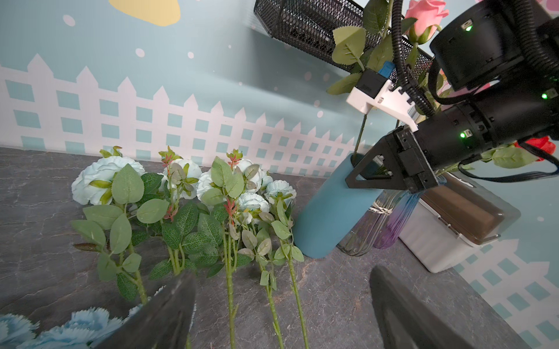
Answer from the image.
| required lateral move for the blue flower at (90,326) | left |
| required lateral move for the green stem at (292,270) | right |
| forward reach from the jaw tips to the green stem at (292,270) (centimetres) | 15.9 |
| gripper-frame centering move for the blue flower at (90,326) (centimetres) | left: 17.9; down: 11.7 |
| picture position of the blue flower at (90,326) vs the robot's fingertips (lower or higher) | lower |
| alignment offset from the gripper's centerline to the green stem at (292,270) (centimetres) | right: 1.7; down: 20.4 |
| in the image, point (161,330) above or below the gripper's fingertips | below |
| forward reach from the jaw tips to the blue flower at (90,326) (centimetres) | 3.8 |
